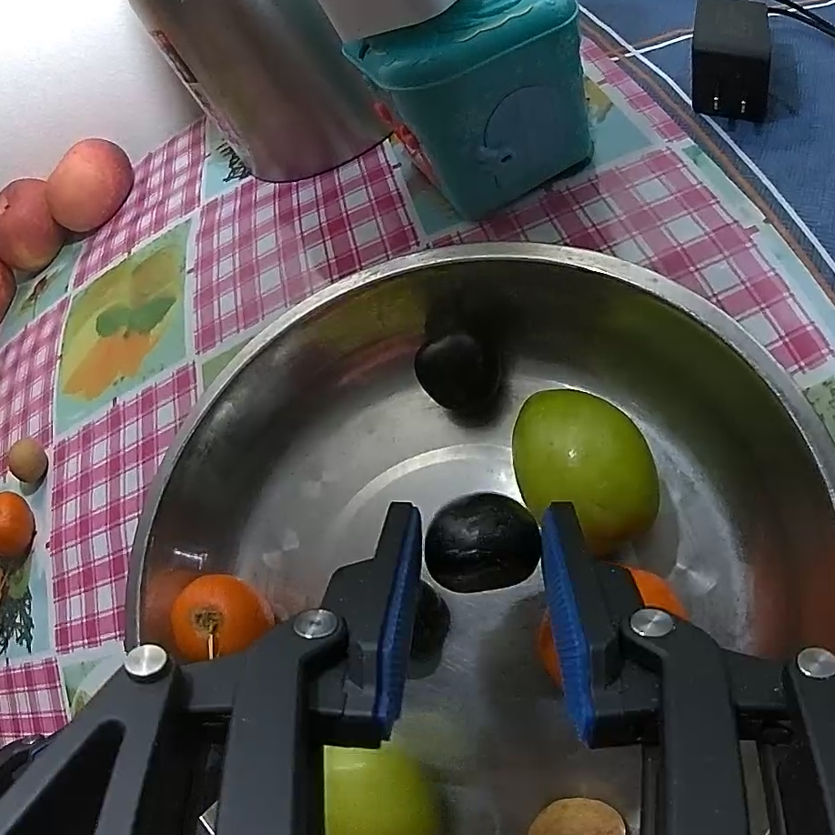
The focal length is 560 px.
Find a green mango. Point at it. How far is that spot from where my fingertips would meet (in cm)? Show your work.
Where the fingertips would meet: at (480, 530), depth ≈ 12.9 cm
Green mango: at (584, 461), depth ≈ 14.2 cm
Forward = object depth − fingertip depth = 14.2 − 12.9 = 1.3 cm
Right of the fingertips ≈ 2.7 cm
Down from the fingertips ≈ -1.4 cm
Total distance = √(forward² + right² + down²) = √(1.3² + 2.7² + (-1.4)²) = 3.3 cm
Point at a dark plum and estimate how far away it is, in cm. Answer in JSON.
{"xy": [481, 543], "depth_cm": 11.2}
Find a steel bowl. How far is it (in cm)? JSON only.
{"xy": [798, 407], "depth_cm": 13.3}
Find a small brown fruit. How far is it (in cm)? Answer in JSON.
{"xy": [577, 834], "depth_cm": 10.9}
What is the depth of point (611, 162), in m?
0.234
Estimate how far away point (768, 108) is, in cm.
22.5
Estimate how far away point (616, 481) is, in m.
0.139
